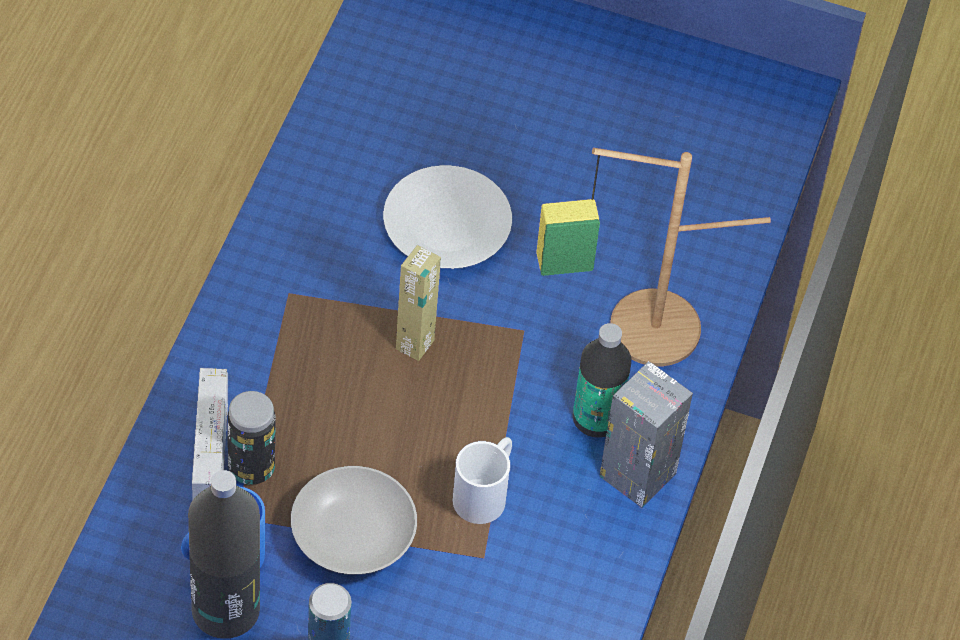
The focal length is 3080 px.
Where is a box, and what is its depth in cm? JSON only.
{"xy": [210, 427], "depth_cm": 402.3}
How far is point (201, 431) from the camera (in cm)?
401.9
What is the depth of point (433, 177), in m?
4.38
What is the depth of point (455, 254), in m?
4.31
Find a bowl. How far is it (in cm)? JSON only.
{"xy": [354, 520], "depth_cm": 405.5}
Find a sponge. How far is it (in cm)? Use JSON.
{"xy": [567, 237], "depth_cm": 398.8}
